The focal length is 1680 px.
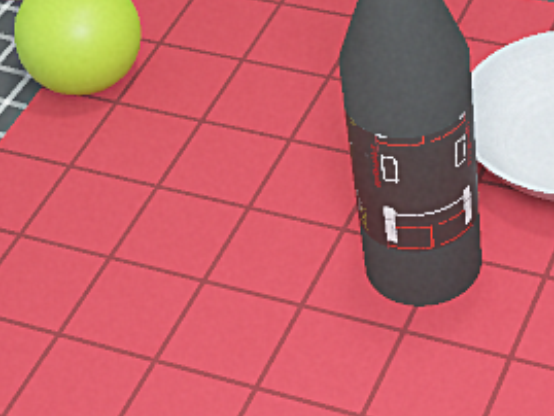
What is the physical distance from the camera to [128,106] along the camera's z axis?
974mm

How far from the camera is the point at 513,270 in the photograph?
0.847 metres

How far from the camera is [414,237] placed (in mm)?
804

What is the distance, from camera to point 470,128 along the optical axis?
30.64 inches
